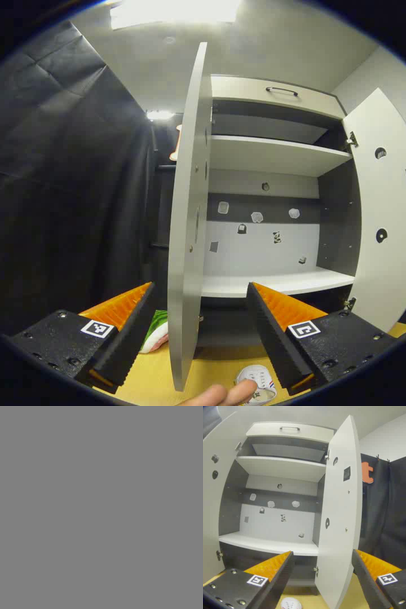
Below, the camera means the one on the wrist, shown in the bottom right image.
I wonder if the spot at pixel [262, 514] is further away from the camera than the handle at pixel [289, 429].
Yes.

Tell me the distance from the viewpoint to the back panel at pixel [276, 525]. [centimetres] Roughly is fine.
73 cm.

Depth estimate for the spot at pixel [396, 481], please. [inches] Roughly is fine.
33 in.

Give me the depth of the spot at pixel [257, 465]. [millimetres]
562 mm.

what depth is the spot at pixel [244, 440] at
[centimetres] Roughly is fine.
44 cm.

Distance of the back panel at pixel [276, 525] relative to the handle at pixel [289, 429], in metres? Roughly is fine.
0.68 m.

